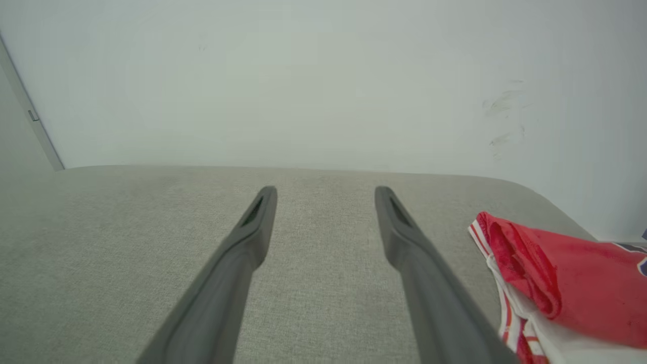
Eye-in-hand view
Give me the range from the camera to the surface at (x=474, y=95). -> ~0.571 m
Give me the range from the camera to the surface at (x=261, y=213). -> ~0.091 m
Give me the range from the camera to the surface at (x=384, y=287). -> ~0.242 m
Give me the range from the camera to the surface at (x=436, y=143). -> ~0.631 m
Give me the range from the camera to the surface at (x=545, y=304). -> ~0.185 m
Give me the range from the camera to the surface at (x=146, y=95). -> ~0.688 m
